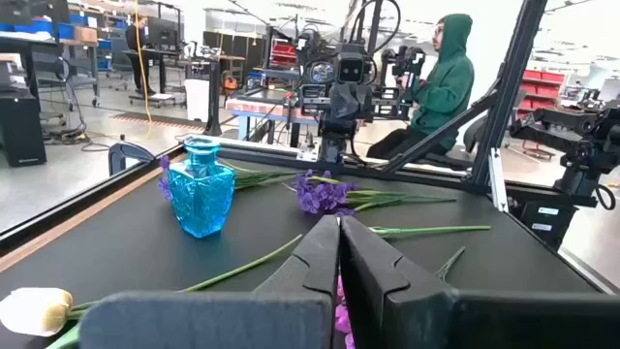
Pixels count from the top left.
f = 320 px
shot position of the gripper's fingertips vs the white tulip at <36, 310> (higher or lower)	higher
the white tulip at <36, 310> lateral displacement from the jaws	left 24.9 centimetres
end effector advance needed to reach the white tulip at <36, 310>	11.6 centimetres
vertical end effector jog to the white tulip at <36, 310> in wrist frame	down 14.4 centimetres
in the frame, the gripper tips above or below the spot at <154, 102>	below
